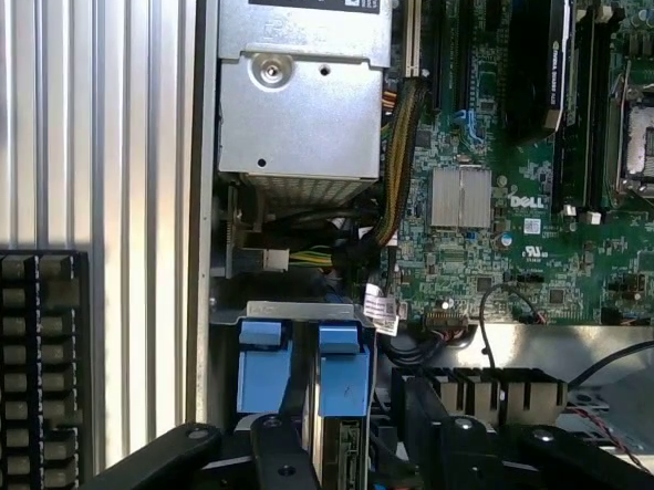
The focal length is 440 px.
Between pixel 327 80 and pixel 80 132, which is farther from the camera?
pixel 80 132

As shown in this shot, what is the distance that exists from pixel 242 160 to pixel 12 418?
26.7 centimetres

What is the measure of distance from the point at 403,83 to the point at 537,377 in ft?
0.64

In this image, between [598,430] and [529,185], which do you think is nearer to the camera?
[598,430]

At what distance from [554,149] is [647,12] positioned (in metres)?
0.13

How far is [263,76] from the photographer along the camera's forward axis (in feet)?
0.56

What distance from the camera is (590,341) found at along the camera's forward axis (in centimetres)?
35.0

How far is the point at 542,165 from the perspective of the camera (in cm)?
33.2

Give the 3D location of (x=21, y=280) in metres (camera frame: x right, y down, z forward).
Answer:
(-0.210, 0.024, 0.295)

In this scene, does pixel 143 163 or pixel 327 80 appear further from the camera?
pixel 143 163

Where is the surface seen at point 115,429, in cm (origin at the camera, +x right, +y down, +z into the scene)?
(-16.6, 14.5, 33.4)

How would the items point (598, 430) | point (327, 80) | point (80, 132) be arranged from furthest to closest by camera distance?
point (80, 132) → point (598, 430) → point (327, 80)

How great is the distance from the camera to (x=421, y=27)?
1.038 feet

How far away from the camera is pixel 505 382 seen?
0.26 metres

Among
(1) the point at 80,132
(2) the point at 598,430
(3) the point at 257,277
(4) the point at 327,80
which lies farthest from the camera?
(1) the point at 80,132

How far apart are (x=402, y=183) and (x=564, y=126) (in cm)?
16.5

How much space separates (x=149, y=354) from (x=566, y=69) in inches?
13.63

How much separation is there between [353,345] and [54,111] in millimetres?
298

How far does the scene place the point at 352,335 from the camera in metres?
0.18

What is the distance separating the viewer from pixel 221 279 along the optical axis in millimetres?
190

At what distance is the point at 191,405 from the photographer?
0.17 metres

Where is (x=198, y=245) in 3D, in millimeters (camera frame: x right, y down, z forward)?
(-48, 0, 163)

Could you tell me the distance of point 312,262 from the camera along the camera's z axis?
246 mm
